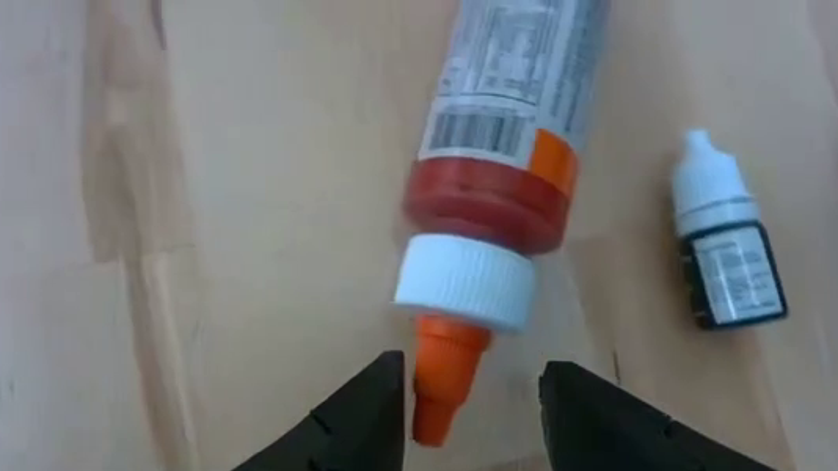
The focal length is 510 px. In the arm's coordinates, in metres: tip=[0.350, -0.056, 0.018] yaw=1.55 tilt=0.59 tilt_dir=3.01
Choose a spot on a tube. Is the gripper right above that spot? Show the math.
Tube: at (499, 127)
Spot straight below the gripper: (479, 375)
Error right in the image ≈ 0.000 m
Error up in the image ≈ 0.043 m
Image right, in the arm's axes = (cos(yaw), sin(yaw)) = (cos(1.55), sin(1.55)) = (0.021, 1.000)
Image up, in the arm's axes = (-sin(yaw), cos(yaw)) = (-1.000, 0.021)
Move = error right * image right + error up * image up = 0.000 * (0.021, 1.000) + 0.043 * (-1.000, 0.021) = (-0.043, 0.001) m
Target = tip + move = (0.350, -0.056) + (-0.043, 0.001) = (0.307, -0.055) m
Distance to move = sqrt((-0.043)^2 + 0.001^2) = 0.043 m
Lined up (within 0.02 m)? 0.043 >= 0.02, so no
